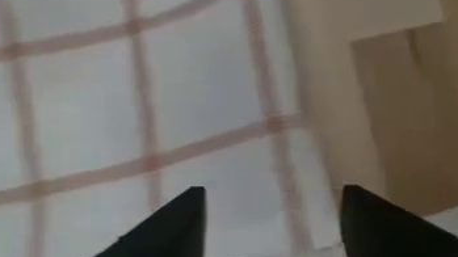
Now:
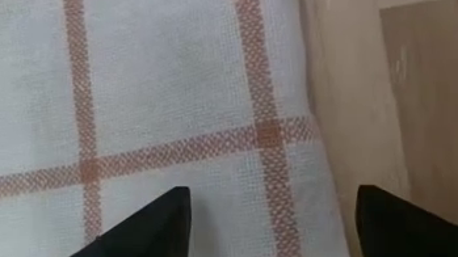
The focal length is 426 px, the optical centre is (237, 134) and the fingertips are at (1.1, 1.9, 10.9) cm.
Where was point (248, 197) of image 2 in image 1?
[262, 170]
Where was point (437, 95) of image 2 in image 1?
[395, 98]
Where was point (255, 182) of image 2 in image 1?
[266, 158]
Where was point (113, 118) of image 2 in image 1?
[168, 124]
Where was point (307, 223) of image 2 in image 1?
[305, 185]
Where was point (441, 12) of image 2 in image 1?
[393, 42]
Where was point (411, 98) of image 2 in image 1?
[376, 102]
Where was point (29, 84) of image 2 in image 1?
[110, 105]
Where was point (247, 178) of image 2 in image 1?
[261, 156]
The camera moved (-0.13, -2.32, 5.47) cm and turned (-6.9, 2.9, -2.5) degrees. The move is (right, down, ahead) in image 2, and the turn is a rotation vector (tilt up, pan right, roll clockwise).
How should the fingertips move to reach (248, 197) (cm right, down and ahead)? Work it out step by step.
Same point in image 1: (262, 170)
Lens distortion: small
Without the rotation = (262, 170) rotated by (6.9, -2.9, 2.5) degrees = (240, 119)
Parallax in y = 119 - 197 = -78 px
Pixels from centre = 119 - 134 = -15 px
Depth = (focal length × move down - pixels from centre × move ahead) / parallax = (426 × (-2.32) - (-15) × 5.47) / (-78) = (-988.32 - (-82.05)) / (-78) = -906.27 / (-78) = 11.6 cm
Right of the camera = (x - centre x) × depth / focal length = (248 - 237) × 11.6 / 426 = 0.3 cm
Down from the camera = (y - centre y) × depth / focal length = (197 - 134) × 11.6 / 426 = 1.7 cm
From the fingertips = (right, down, depth) - fingertips = (0.3, 1.7, 11.6) - (1.1, 1.9, 10.9) = (-0.8, -0.2, 0.7) cm
Between the fingers? maybe
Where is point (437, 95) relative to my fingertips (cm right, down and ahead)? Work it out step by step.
Same point in image 1: (395, 98)
Lens distortion: small
Without the rotation = (395, 98) rotated by (6.9, -2.9, 2.5) degrees = (376, 53)
Parallax in x = 376 - 437 = -61 px
Pixels from centre = 376 - 237 = 139 px
Depth = (focal length × move right - pixels from centre × move ahead) / parallax = (426 × (-0.13) - 139 × 5.47) / (-61) = (-55.38 - 760.33) / (-61) = -815.71 / (-61) = 13.4 cm
Right of the camera = (x - centre x) × depth / focal length = (437 - 237) × 13.4 / 426 = 6.3 cm
Down from the camera = (y - centre y) × depth / focal length = (95 - 134) × 13.4 / 426 = -1.2 cm
From the fingertips = (right, down, depth) - fingertips = (6.3, -1.2, 13.4) - (1.1, 1.9, 10.9) = (5.2, -3.1, 2.5) cm
Between the fingers? no
